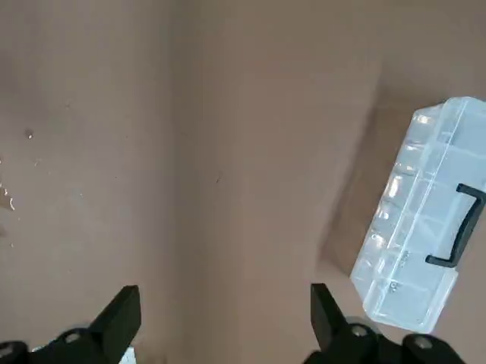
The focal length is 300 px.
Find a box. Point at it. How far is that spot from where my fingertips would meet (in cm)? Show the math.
Where the fingertips would meet: pixel (227, 286), depth ≈ 15.6 cm
Box: pixel (422, 254), depth ≈ 46.5 cm
Ahead = object depth − fingertip depth = 46.5 − 15.6 = 30.9 cm
Right of the fingertips ≈ 29.3 cm
Down from the fingertips ≈ 5.9 cm
Distance = √(ahead² + right² + down²) = √(30.9² + 29.3² + 5.9²) = 43.0 cm
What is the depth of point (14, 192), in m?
0.574
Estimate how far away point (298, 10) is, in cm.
49.8
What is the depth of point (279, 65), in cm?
51.4
